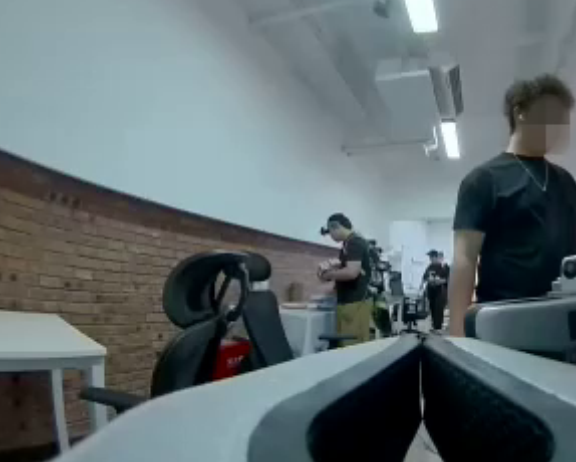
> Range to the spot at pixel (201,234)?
8.0 feet
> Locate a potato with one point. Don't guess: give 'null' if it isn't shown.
null
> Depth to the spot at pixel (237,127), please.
8.3 feet
